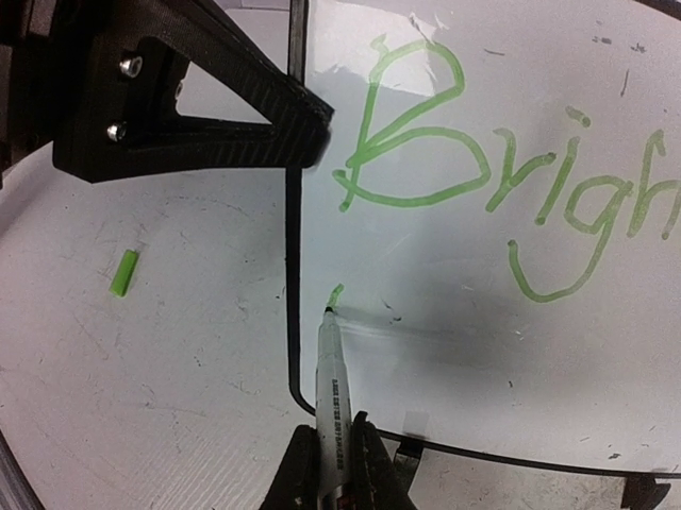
[request] Please tell me the depth of the spot at (565, 123) as seen from the camera.
(a) 88 millimetres
(b) 60 millimetres
[reply] a
[request] From where the camera stands, is the spot at (208, 495) or the spot at (181, 372) closer?
(a) the spot at (208, 495)
(b) the spot at (181, 372)
[reply] a
[request] Is the spot at (132, 296) less than 600 millimetres away from where the picture was taken?
(a) No
(b) Yes
[reply] b
[request] Give me the range from the camera to the spot at (244, 257).
(a) 160 millimetres
(b) 277 millimetres
(c) 93 millimetres
[reply] b
[request] From this vantage point, how far off is the spot at (598, 80)?
(a) 79 millimetres
(b) 171 millimetres
(c) 374 millimetres
(d) 36 millimetres
[reply] a
[request] How far back from the lens is the spot at (484, 19)?
(a) 55 millimetres
(b) 83 millimetres
(c) 24 millimetres
(d) 36 millimetres
[reply] b
[request] Not the pixel distance, the real one: how far is the spot at (181, 372) from the spot at (484, 19)?
(a) 123 millimetres
(b) 60 millimetres
(c) 29 millimetres
(d) 256 millimetres
[reply] d
